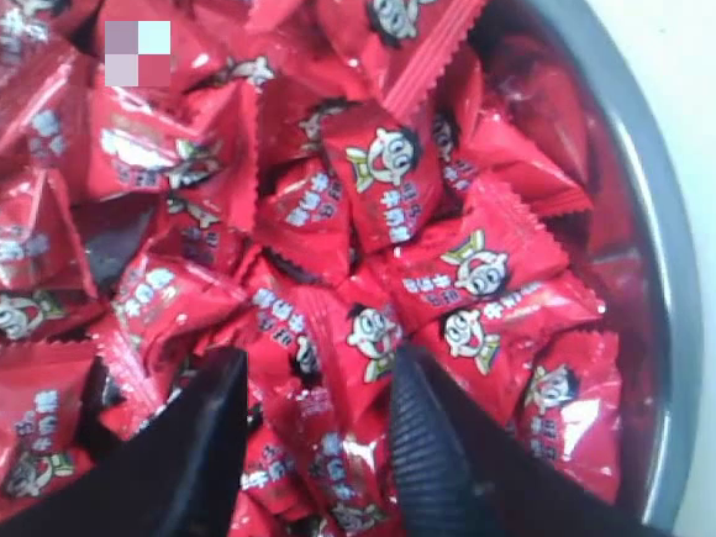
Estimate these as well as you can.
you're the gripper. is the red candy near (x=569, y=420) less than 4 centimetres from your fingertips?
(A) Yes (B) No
B
